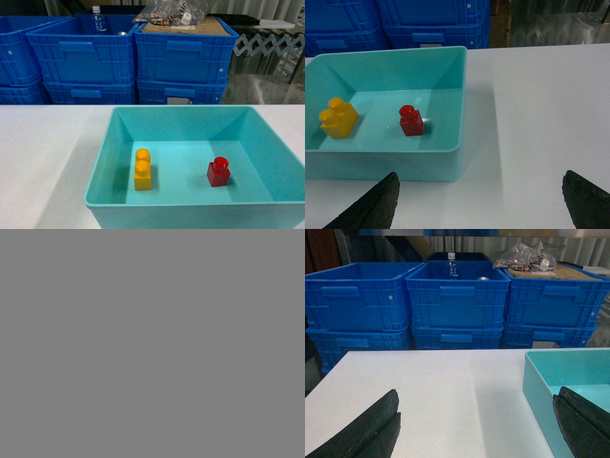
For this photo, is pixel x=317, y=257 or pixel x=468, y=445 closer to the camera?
pixel x=468, y=445

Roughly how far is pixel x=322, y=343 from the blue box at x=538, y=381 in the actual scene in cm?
about 65.7 cm

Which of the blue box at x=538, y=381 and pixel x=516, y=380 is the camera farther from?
pixel x=516, y=380

